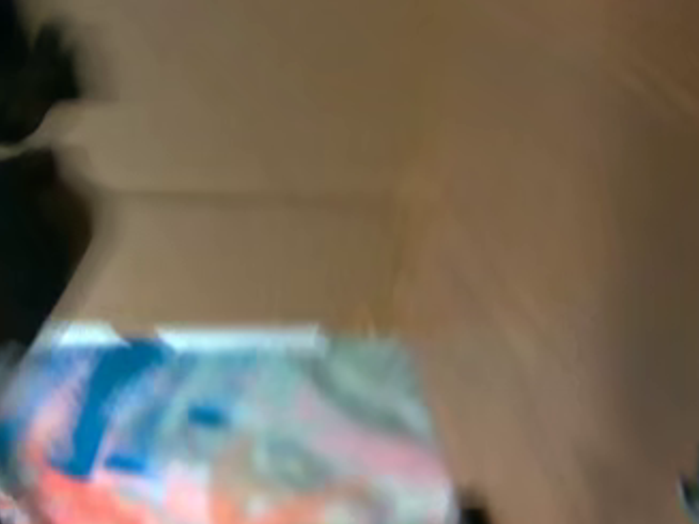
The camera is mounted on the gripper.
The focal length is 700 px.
### Tell me the distance between the camera and the spot at pixel (655, 309).
A: 24.6 cm
B: 35.9 cm
B

### Is the spot at pixel (392, 452) nearer the camera than the spot at pixel (642, 443) is?
A: Yes
B: No
B

### please estimate depth for the spot at pixel (229, 298)
A: 93.0 cm
B: 171.5 cm
A

### Camera distance of the spot at pixel (289, 351)?
A: 215.2 cm
B: 466.0 cm
C: 99.4 cm
D: 1009.2 cm
C

### From this vantage point, how far off is the spot at pixel (462, 125)?
A: 29.6 cm
B: 44.7 cm
C: 67.5 cm
C

